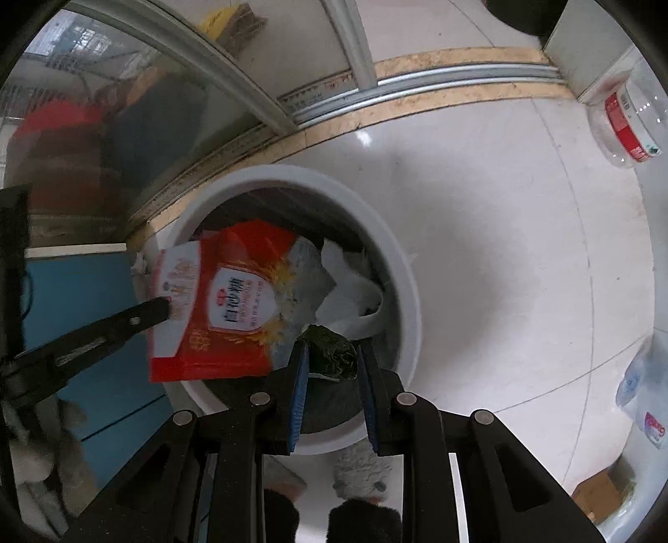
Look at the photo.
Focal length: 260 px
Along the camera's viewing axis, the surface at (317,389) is 25.3 centimetres out.
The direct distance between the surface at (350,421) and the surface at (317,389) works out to 6.9 centimetres.
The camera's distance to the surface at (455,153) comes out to 35.2 centimetres.
